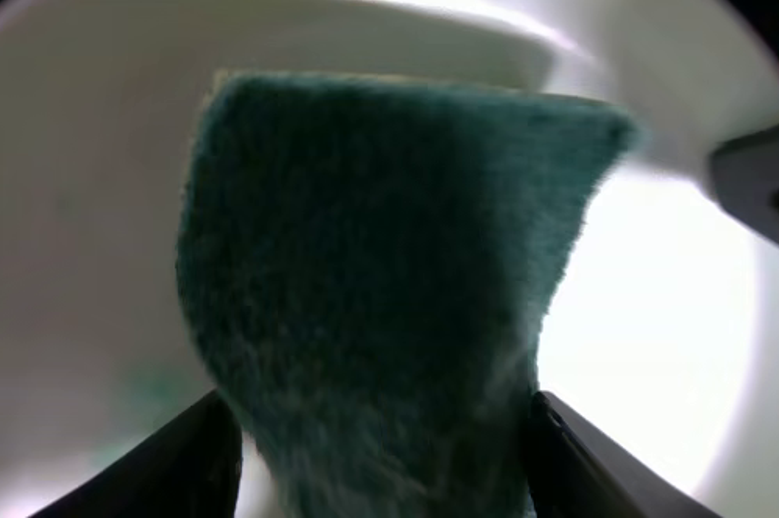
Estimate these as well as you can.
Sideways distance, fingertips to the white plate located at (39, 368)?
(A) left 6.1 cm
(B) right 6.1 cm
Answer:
A
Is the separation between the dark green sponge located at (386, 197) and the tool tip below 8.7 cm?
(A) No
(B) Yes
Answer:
B
